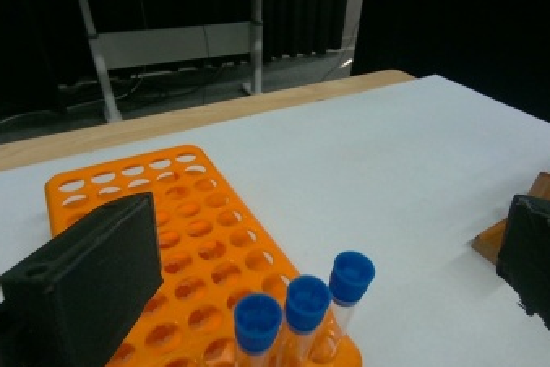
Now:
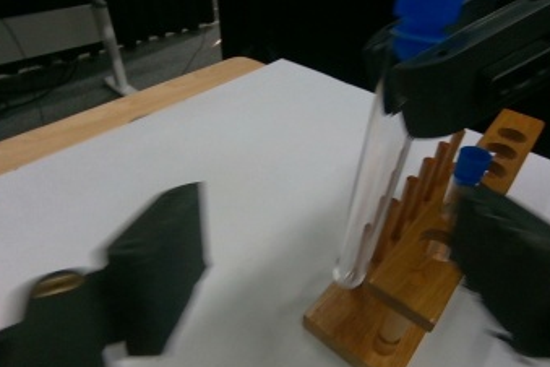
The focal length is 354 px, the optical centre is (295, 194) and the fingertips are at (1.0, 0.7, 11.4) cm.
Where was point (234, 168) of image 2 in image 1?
[404, 144]
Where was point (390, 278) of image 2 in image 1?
out of view
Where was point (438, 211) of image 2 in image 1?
out of view
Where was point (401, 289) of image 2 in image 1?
out of view
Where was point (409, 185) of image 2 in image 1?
out of view
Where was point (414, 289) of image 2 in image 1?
out of view
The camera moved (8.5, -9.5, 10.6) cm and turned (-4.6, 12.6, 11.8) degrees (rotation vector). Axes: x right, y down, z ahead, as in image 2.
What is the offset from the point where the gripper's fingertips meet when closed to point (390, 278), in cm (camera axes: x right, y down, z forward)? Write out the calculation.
Same point in image 1: out of view, so can't triangulate
Depth by eye ≈ 17.1 cm
Right of the camera = (x - centre x) * depth / focal length = (390 - 295) * 17.1 / 354 = 4.6 cm
Down from the camera = (y - centre y) * depth / focal length = (278 - 194) * 17.1 / 354 = 4.1 cm
Offset = (right, down, depth) - fingertips = (4.6, 4.1, 17.1) - (1.0, 0.7, 11.4) = (3.6, 3.4, 5.7) cm
Would closing now pinch that exact spot? no
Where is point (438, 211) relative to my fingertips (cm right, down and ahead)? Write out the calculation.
Same point in image 1: out of view, so can't triangulate
Depth by eye ≈ 20.8 cm
Right of the camera = (x - centre x) * depth / focal length = (438 - 295) * 20.8 / 354 = 8.4 cm
Down from the camera = (y - centre y) * depth / focal length = (211 - 194) * 20.8 / 354 = 1.0 cm
Offset = (right, down, depth) - fingertips = (8.4, 1.0, 20.8) - (1.0, 0.7, 11.4) = (7.4, 0.3, 9.4) cm
Would closing now pinch that exact spot? no
